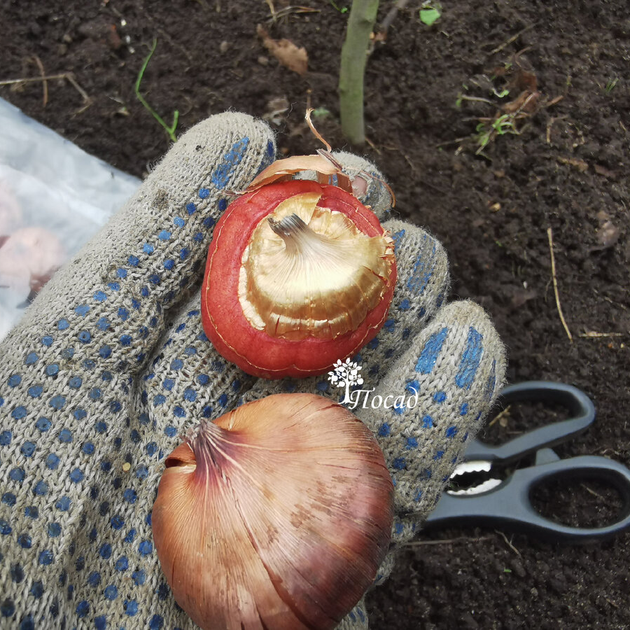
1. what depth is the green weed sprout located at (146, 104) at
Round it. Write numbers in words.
forty-seven centimetres
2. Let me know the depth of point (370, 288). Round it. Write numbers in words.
thirty-three centimetres
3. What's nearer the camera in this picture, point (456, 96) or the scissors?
the scissors
